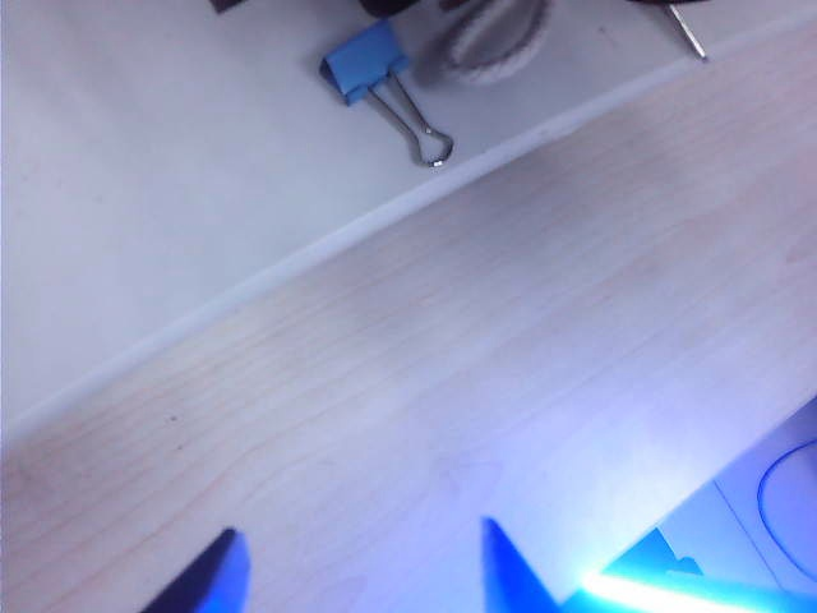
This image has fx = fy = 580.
* **TCP to the blue clip at (370,60) along tool axis:** 13.7 cm
* **vertical error from the gripper axis to the blue clip at (370,60), wrist view:** up 5.8 cm
